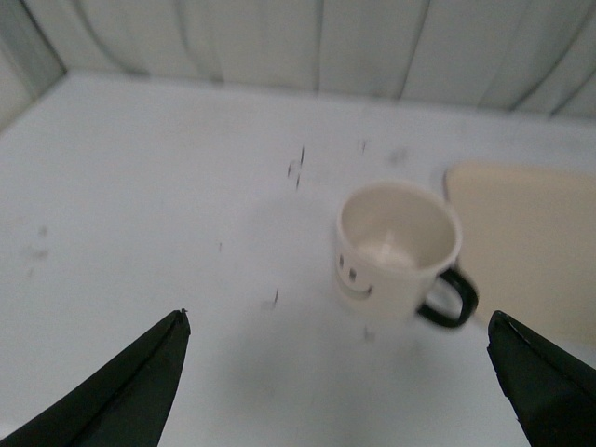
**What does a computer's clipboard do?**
It temporarily holds something you have copied or cut so you can paste it elsewhere.

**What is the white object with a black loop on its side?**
It is a white mug with a black handle.

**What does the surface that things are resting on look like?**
Smooth and white with grey marks

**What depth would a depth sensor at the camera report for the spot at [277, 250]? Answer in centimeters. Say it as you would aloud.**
thirty-seven centimetres

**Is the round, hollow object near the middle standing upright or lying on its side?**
Standing upright

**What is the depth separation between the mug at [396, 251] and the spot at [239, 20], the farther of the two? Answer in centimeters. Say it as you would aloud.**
ten centimetres

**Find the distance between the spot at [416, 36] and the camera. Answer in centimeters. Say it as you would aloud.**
forty-five centimetres

